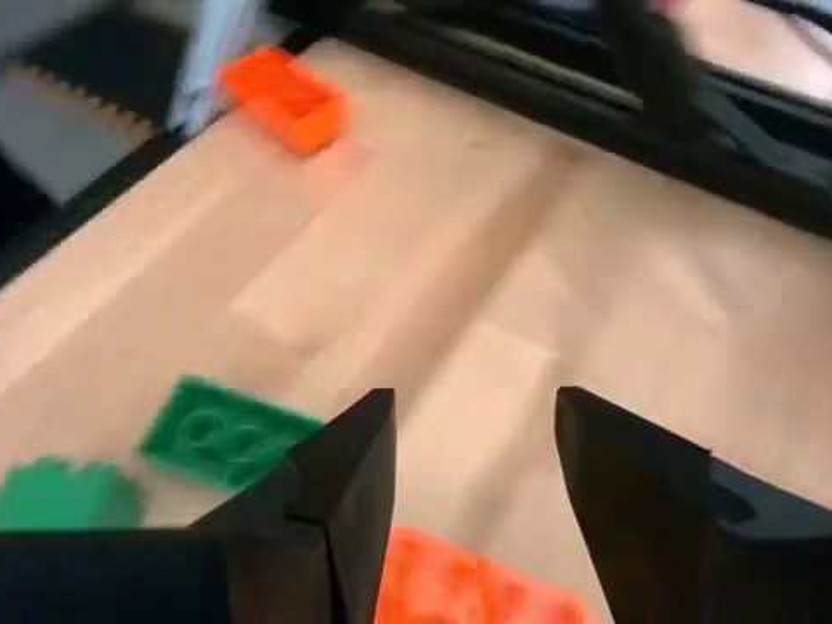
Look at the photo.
<question>If the robot picked up the orange-red block located at (x=463, y=581), would it need to carry it left or right to reach the green block located at (x=227, y=432)?</question>
<answer>Left</answer>
<question>The gripper should line up with the orange-red block located at (x=463, y=581). Does that mean moving down or up in the image?</question>
<answer>Down</answer>
<question>The orange-red block located at (x=463, y=581) remains still. In the picture, must the green block located at (x=227, y=432) travel down or up to get to it?</question>
<answer>Down</answer>
